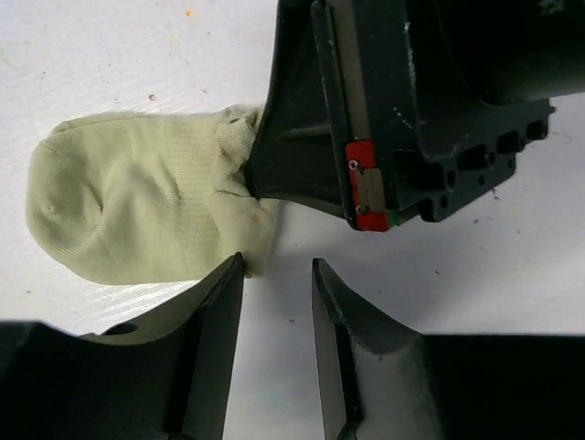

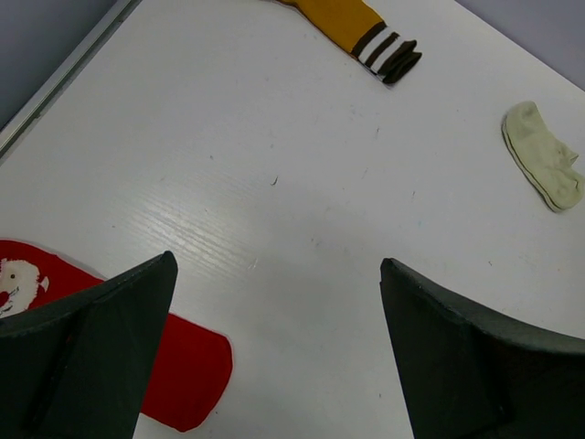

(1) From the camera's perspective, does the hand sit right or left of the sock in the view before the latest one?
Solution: right
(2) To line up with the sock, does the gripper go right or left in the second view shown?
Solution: left
